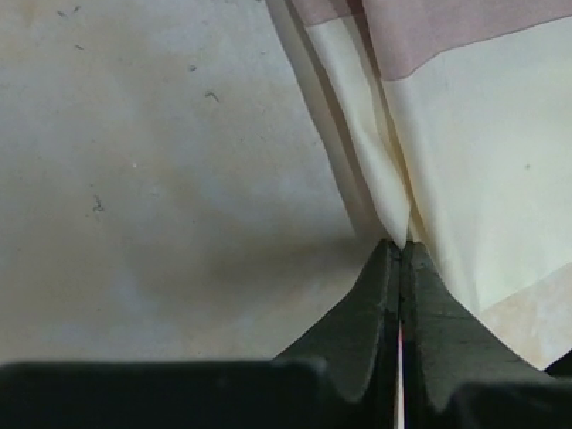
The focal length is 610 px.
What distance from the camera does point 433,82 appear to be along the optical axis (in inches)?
5.43

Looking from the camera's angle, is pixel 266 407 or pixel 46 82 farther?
pixel 46 82

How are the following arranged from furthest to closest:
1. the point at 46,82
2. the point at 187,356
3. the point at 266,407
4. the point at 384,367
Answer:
the point at 187,356, the point at 46,82, the point at 384,367, the point at 266,407

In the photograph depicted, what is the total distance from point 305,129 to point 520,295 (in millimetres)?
84

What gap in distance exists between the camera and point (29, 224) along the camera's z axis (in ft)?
0.412

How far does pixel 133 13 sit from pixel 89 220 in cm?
4.1

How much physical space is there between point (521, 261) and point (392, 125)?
6.0 cm

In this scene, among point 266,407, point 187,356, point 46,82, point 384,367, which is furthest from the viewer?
point 187,356

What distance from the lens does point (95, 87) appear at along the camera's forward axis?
0.400ft

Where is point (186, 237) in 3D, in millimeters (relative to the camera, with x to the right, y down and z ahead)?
(-20, 5, 136)

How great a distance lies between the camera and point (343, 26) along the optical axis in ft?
0.423

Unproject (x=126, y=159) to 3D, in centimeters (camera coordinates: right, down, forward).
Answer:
(-3.0, -1.1, 12.8)

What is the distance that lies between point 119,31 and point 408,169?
0.069 metres

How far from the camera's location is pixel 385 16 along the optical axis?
0.128 m

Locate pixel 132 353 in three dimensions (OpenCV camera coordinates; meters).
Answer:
(-0.031, 0.029, 0.139)

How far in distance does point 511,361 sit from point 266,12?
8.6cm

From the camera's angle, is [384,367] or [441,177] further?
[441,177]

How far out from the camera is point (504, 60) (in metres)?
0.143

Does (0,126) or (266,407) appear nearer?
(266,407)

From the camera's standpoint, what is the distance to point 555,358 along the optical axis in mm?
183

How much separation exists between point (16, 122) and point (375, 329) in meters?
0.075

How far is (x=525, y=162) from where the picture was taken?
0.155 m

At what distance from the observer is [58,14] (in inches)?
4.59
